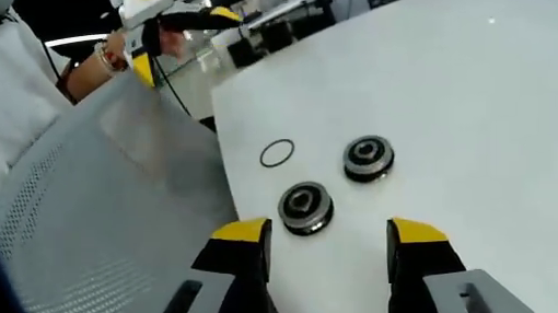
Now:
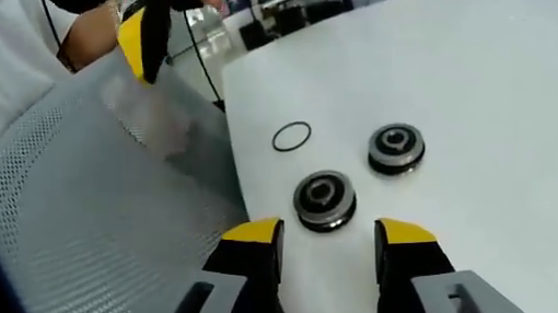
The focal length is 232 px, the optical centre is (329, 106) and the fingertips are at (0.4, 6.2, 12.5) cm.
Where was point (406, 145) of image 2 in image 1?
[375, 154]
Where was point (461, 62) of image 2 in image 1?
[435, 71]
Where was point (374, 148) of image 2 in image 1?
[348, 159]
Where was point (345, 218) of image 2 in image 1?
[324, 222]
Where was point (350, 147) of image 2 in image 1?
[328, 159]
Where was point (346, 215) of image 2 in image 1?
[324, 219]
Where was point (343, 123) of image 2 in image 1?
[322, 137]
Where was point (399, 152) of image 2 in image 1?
[370, 162]
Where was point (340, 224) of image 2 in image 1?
[321, 227]
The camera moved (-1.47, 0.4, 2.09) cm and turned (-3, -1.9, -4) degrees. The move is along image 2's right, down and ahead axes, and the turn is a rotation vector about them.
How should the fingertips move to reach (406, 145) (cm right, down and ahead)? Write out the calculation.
In image 1: (375, 154)
Lens distortion: too large to triangulate
Depth by eye ≈ 15.9 cm
Right of the camera ≈ 5.6 cm
Down from the camera ≈ 2.8 cm
From the fingertips = (right, down, depth) − fingertips = (5.6, 2.8, 15.9) − (0.4, 6.2, 12.5) = (5.2, -3.4, 3.4) cm
Would closing now pinch that exact spot? no
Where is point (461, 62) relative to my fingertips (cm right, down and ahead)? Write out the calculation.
In image 1: (435, 71)
Lens distortion: too large to triangulate
Depth by eye ≈ 26.9 cm
Right of the camera ≈ 17.6 cm
Down from the camera ≈ -5.8 cm
From the fingertips = (right, down, depth) − fingertips = (17.6, -5.8, 26.9) − (0.4, 6.2, 12.5) = (17.2, -12.0, 14.4) cm
Would closing now pinch that exact spot? no
